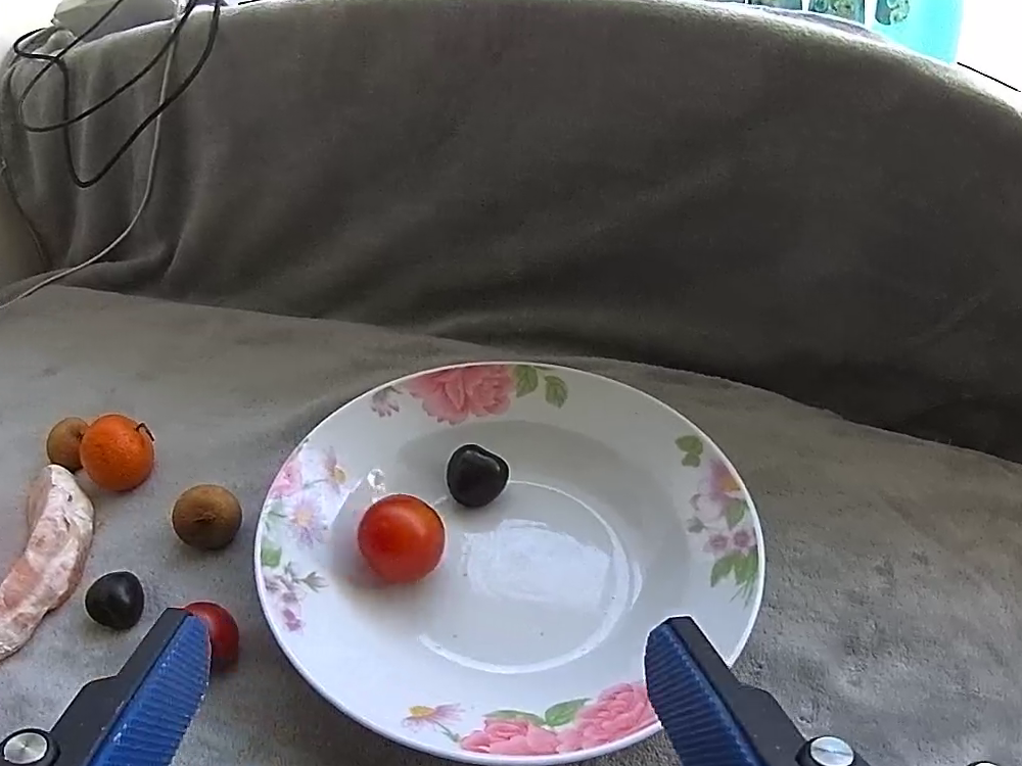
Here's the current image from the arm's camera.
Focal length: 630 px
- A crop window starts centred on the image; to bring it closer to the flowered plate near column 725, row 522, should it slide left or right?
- right
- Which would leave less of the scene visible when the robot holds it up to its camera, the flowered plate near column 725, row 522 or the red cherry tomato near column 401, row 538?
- the flowered plate
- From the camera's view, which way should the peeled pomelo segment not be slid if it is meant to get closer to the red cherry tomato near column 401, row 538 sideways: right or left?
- left
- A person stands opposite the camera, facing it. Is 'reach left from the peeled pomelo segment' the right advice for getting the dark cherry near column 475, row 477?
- yes
